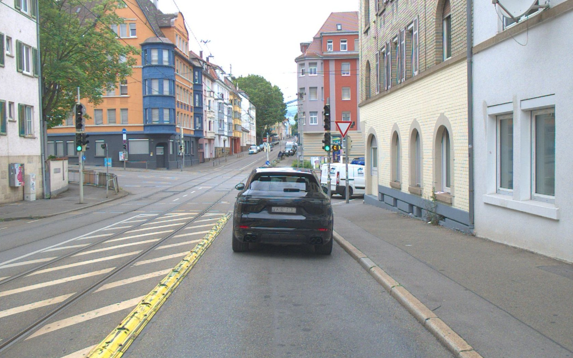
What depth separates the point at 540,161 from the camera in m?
9.74

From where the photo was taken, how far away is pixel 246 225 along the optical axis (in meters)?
10.00

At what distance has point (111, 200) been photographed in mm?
27917

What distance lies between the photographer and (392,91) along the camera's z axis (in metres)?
19.8

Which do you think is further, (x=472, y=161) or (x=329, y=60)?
(x=329, y=60)

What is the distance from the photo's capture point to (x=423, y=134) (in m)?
16.2

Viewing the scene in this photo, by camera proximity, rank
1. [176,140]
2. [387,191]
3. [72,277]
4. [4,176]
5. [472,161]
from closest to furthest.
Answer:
[72,277], [472,161], [387,191], [4,176], [176,140]

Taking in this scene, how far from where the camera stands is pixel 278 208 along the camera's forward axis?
9.99m

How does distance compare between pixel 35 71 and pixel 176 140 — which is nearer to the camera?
pixel 35 71

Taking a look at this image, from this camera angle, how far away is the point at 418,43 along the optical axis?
54.1ft

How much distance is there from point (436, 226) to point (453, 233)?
172 cm

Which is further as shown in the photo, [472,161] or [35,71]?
[35,71]

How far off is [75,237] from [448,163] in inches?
385

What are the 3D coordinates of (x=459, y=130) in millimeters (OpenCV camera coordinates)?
(4123, -1108, 13109)

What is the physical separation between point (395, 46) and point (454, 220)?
840 centimetres

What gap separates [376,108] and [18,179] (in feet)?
54.8

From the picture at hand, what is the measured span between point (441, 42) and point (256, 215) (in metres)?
7.89

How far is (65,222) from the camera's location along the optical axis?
1761 cm

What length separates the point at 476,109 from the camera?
1200 cm

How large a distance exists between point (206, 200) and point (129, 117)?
43056mm

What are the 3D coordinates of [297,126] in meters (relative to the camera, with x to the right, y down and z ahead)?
(1.61, -7.23, 79.28)

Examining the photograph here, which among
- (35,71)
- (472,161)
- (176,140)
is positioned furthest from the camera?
(176,140)

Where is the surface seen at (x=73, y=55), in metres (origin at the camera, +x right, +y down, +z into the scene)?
(-13.13, -7.26, 33.73)
